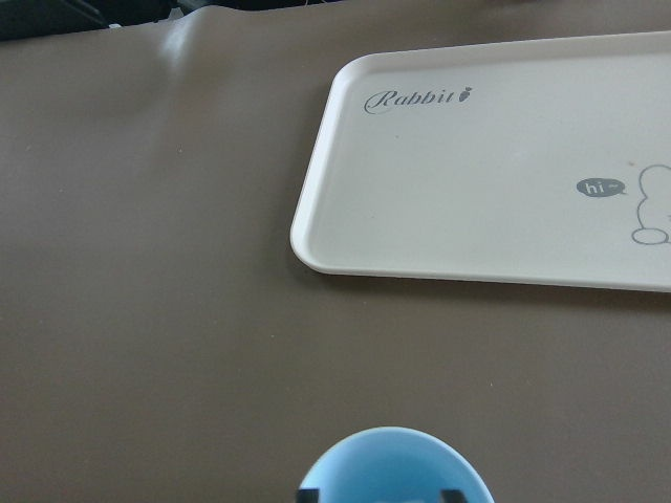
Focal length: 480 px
<question>what is distance of the spot at 587,217 to the camera
A rough figure will do.</question>
<answer>0.31 m</answer>
<question>Which object lies further away from the lens, the spot at 182,224 or the spot at 427,289?</question>
<answer>the spot at 182,224</answer>
<question>Can you tell how far the spot at 525,319 is from the camera? A rough figure will do.</question>
<answer>0.28 m</answer>
